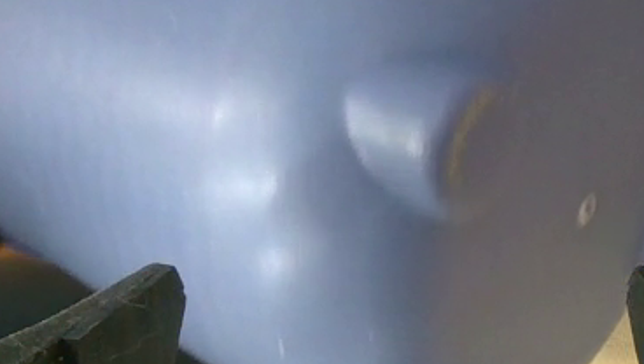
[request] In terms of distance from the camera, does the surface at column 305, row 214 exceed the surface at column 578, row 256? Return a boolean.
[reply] False
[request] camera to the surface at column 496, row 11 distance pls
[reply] Roughly 0.193 m.
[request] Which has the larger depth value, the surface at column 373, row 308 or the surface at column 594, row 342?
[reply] The surface at column 594, row 342, I'd say.
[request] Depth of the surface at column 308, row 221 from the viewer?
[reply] The depth is 0.196 m.
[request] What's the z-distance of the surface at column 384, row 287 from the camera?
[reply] Close to 0.198 m.
